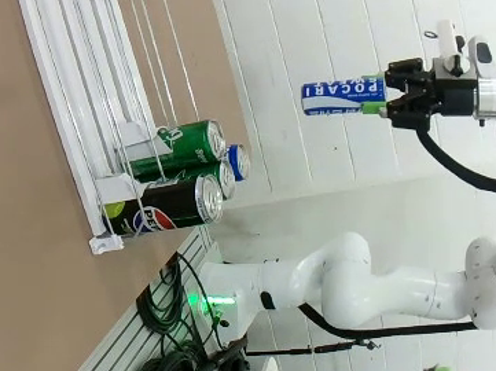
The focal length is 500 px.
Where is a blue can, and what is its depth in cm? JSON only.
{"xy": [342, 98], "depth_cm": 72.8}
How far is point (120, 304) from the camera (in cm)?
61.1
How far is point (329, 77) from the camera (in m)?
1.90
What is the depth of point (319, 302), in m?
1.05
